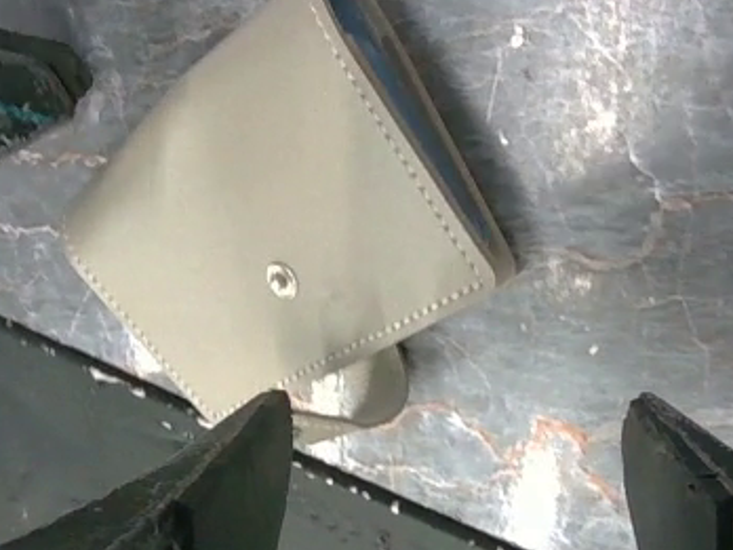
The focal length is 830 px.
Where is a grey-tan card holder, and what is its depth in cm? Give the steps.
Position in the image: (289, 218)
Endpoints: (180, 81), (404, 336)
Span in pixels = sqrt((404 - 180)**2 + (336 - 81)**2) = 339 px
Real span ~ 7.6 cm
Depth = focal length * real span / span in pixels = 830 * 7.6 / 339 = 18.6 cm
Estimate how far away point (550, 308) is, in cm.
18.1
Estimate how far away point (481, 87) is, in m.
0.169
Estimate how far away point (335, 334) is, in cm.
19.1
